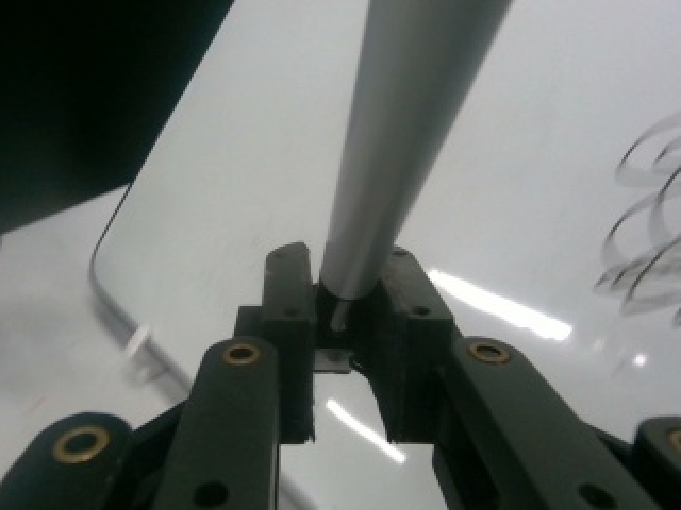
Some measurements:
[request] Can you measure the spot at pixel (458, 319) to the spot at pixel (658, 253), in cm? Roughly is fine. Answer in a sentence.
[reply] The real-world distance between the spot at pixel (458, 319) and the spot at pixel (658, 253) is approximately 7 cm.
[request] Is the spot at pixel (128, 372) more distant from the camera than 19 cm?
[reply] yes
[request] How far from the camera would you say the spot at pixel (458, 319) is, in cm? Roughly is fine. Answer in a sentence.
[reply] The spot at pixel (458, 319) has a depth from the camera of 20 cm.
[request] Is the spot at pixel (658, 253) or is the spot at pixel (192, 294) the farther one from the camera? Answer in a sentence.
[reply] Of the spot at pixel (658, 253) and the spot at pixel (192, 294), the camera is farther from the spot at pixel (192, 294).
